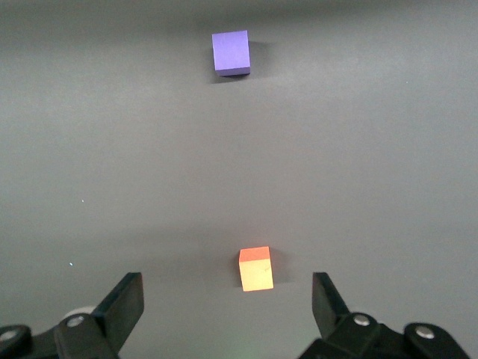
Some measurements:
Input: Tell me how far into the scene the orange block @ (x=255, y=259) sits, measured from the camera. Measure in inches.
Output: about 22.0 inches
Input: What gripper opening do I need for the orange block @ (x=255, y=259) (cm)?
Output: about 6.1 centimeters
